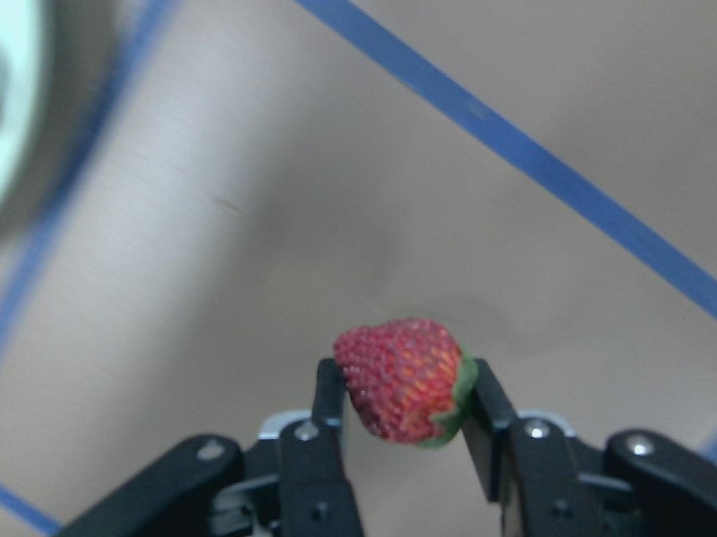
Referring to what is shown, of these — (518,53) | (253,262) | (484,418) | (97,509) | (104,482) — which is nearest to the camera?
(97,509)

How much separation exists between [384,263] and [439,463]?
82 millimetres

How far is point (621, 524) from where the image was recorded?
0.323 ft

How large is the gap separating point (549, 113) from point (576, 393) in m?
0.098

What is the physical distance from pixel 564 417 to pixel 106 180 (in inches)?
7.34

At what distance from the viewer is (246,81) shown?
0.581ft

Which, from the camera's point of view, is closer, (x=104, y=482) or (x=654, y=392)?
(x=654, y=392)

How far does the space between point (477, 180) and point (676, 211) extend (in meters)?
0.064

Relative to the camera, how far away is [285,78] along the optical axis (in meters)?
0.175

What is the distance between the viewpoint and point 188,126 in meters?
0.183

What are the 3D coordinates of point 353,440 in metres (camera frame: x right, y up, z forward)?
(-0.002, -0.068, 0.207)

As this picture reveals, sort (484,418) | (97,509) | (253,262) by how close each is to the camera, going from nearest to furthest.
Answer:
(97,509) < (484,418) < (253,262)

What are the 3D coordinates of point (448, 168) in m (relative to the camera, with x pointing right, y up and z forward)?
(0.030, 0.033, 0.175)

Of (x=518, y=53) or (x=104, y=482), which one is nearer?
(x=518, y=53)

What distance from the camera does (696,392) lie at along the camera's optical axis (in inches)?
7.09

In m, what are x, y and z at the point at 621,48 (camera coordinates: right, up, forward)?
(0.080, 0.067, 0.158)

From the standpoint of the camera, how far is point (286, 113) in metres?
0.178

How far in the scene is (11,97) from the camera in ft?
0.615

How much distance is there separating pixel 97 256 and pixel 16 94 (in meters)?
0.063

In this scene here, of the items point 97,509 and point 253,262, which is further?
point 253,262

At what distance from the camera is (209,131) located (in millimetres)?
182

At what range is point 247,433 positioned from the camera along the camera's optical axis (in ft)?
0.702

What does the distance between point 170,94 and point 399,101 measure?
78 mm
